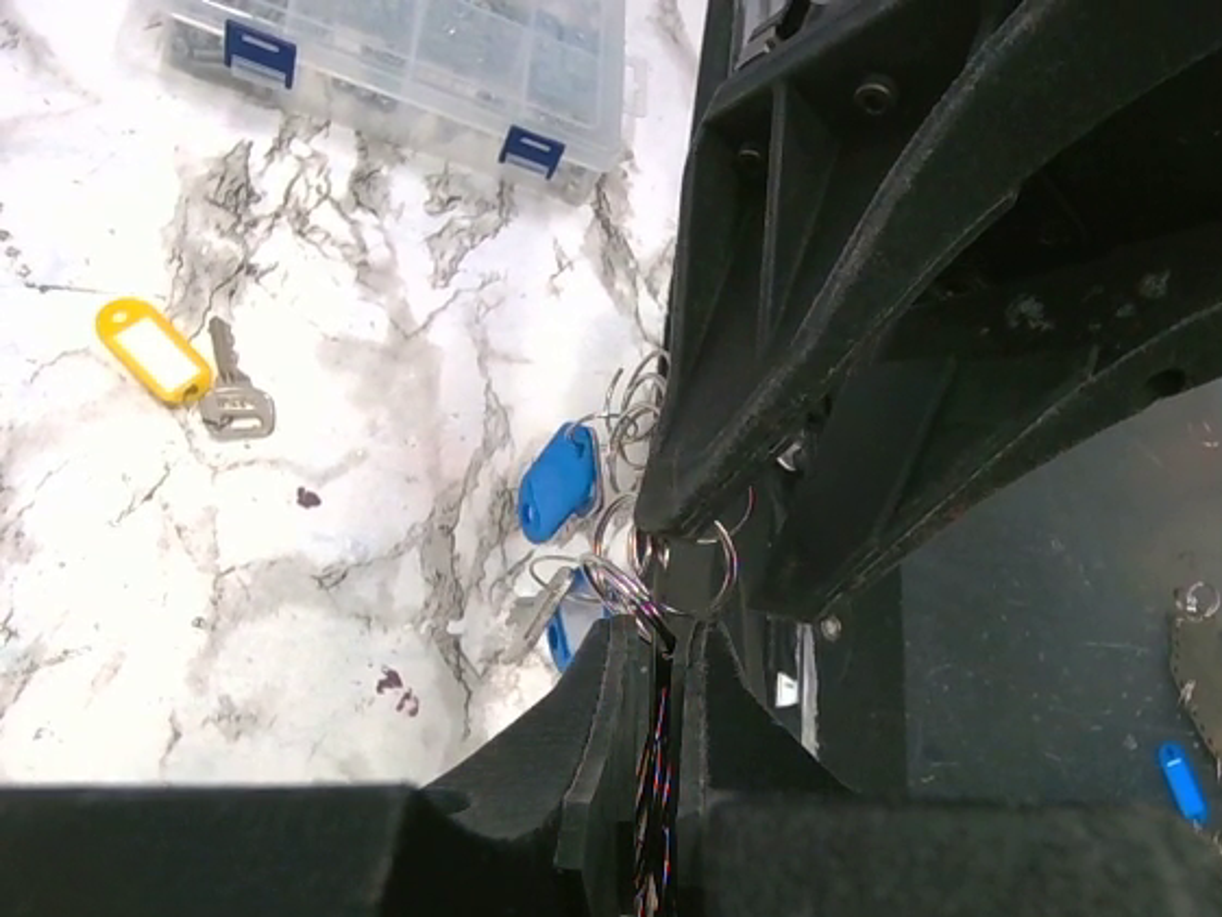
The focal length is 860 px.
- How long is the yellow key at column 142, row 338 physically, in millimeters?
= 49
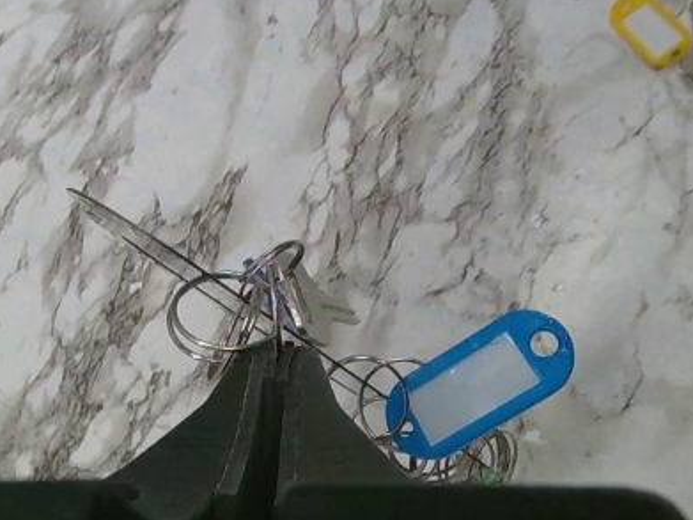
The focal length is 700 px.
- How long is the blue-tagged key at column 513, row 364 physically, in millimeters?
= 47
